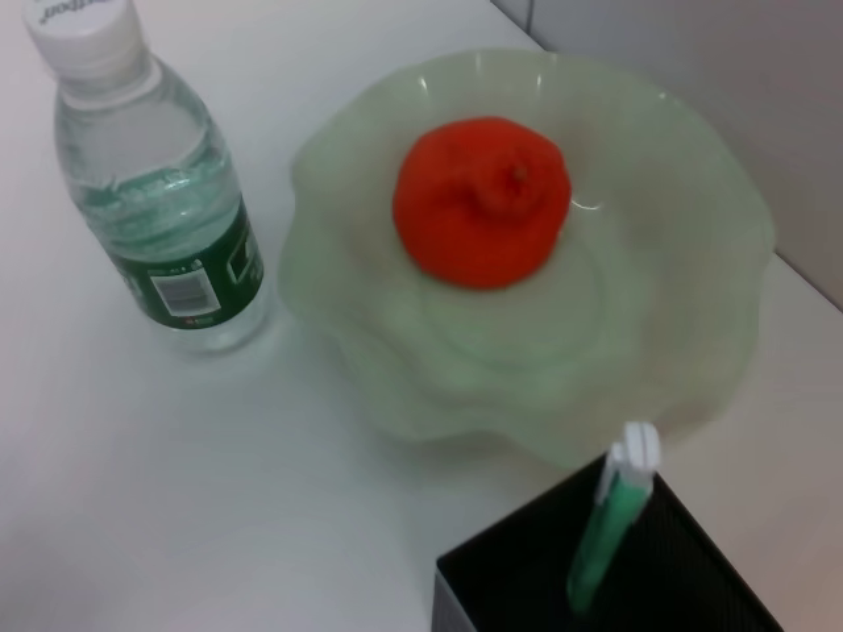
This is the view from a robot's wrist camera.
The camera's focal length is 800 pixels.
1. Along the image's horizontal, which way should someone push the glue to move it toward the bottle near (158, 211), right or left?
left
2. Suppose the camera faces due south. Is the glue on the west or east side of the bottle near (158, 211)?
west
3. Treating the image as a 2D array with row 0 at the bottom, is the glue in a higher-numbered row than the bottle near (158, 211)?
no
